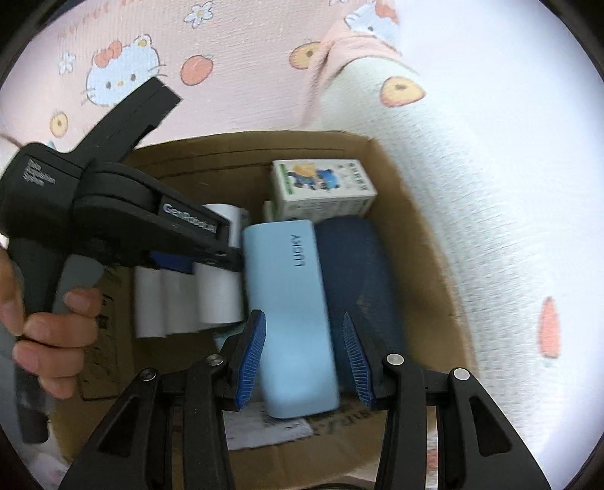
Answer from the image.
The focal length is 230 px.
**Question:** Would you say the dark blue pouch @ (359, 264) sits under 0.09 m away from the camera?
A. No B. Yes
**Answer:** A

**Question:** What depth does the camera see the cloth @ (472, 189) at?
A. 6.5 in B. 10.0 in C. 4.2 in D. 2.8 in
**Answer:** A

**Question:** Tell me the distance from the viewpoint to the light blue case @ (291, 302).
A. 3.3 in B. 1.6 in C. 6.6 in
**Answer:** C

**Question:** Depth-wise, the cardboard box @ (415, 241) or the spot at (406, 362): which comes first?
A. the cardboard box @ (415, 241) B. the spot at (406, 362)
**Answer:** B

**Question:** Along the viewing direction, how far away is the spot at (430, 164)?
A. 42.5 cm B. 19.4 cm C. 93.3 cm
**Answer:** B

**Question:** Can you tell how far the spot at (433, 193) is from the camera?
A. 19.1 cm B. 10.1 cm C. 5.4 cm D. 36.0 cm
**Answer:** A

